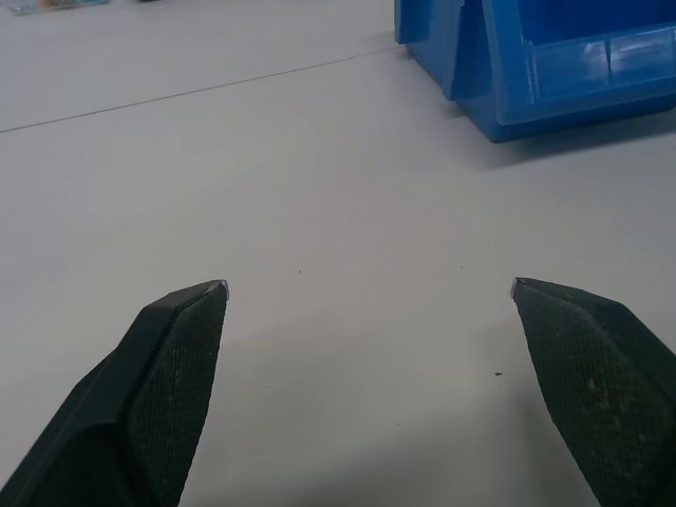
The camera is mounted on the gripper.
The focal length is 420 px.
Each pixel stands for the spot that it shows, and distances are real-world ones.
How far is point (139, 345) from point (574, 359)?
Straight line: 76 mm.

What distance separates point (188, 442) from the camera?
Approximately 75 mm.

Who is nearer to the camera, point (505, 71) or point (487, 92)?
Looks like point (505, 71).

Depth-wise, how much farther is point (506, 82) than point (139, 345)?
Roughly 95 mm farther from the camera.

